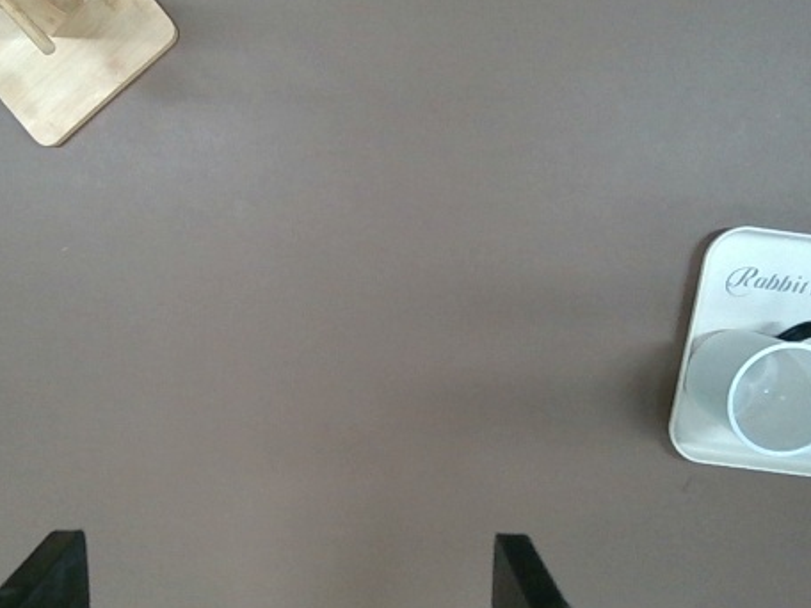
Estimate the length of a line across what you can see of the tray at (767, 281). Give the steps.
Real size: about 22.2 cm
Opposite edges: (780, 471), (810, 235)
Apparent size = sqrt((810 - 780)^2 + (471 - 235)^2) = 238 px
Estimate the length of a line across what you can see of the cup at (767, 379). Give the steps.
Real size: about 9.8 cm
Opposite edges: (767, 335), (767, 454)
Apparent size = 454 - 335 = 119 px
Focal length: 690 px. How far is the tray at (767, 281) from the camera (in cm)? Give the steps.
Distance = focal length * real size / apparent size = 690 * 22.2 / 238 = 64.4 cm
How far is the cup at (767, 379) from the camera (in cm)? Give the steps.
Distance = focal length * real size / apparent size = 690 * 9.8 / 119 = 56.8 cm
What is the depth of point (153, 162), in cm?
62.2
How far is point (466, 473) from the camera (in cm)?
65.7
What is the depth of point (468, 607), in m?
0.68
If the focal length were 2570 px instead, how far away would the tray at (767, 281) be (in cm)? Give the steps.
Distance = focal length * real size / apparent size = 2570 * 22.2 / 238 = 239.7 cm
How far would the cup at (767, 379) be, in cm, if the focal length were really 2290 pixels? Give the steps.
Distance = focal length * real size / apparent size = 2290 * 9.8 / 119 = 188.6 cm
